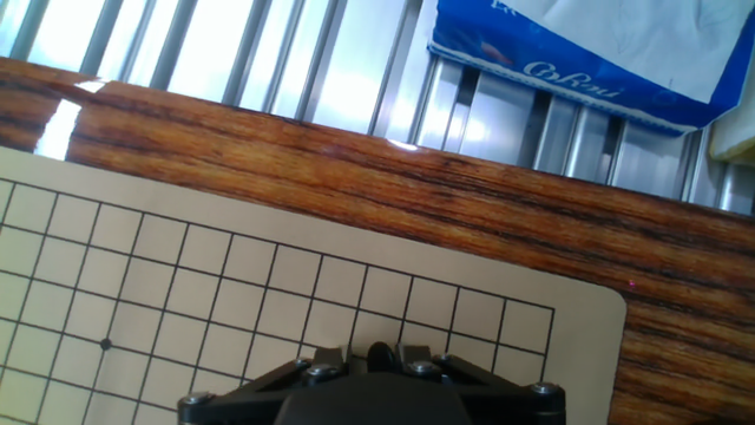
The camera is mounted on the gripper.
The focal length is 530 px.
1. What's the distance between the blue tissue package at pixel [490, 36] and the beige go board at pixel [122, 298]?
220 millimetres
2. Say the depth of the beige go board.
269 millimetres
